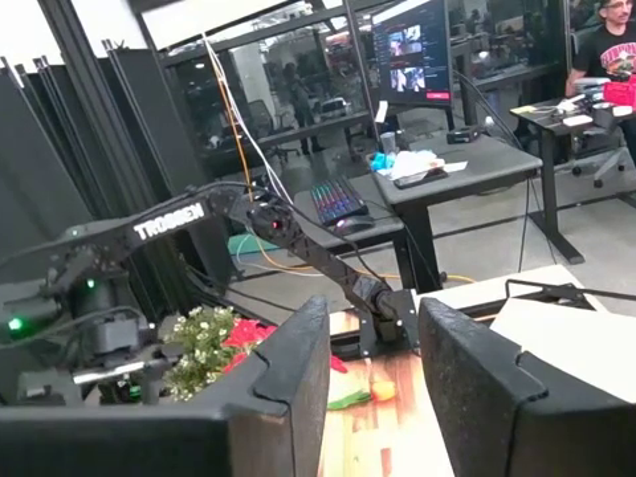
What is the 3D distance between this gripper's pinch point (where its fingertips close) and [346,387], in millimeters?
738

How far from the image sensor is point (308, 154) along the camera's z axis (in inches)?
144.17

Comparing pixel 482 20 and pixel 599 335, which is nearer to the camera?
pixel 599 335

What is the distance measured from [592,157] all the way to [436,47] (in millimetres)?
2870

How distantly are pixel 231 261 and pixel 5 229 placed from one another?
1.757m

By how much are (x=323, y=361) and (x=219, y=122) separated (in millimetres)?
3768

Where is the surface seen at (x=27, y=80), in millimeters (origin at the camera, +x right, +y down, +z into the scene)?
(-1609, -877, 2435)

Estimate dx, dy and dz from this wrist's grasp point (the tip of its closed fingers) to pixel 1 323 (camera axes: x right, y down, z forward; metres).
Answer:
(-0.377, 0.079, 0.395)

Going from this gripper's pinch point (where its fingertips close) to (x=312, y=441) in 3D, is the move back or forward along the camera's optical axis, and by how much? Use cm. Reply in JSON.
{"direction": "back", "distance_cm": 3.2}

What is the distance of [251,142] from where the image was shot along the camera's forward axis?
3539mm

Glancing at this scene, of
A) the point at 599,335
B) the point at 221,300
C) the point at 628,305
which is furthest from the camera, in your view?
the point at 628,305

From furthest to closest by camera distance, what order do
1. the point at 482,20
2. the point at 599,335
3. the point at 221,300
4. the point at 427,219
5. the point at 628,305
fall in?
the point at 482,20 → the point at 628,305 → the point at 427,219 → the point at 221,300 → the point at 599,335

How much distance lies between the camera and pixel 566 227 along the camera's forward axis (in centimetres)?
287.6

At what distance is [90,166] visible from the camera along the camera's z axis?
269.6 centimetres

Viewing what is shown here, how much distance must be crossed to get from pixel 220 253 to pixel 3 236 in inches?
62.47

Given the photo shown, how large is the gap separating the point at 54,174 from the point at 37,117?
1.080ft

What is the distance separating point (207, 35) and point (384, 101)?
2.419m

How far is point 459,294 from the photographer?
93.6 centimetres

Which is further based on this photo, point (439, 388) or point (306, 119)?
point (306, 119)

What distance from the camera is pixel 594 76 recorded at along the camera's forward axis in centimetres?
265.6

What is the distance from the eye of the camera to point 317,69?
11.515 feet

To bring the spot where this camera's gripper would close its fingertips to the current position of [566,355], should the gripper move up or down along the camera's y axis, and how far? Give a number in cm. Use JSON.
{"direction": "down", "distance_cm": 13.0}

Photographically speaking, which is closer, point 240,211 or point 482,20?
point 240,211

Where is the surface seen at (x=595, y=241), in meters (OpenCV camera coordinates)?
(1.764, 0.021, 2.624)

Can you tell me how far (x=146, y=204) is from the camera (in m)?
0.756

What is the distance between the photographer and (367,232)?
1305mm

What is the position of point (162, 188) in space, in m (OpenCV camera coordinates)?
(-1.032, -0.331, 2.904)
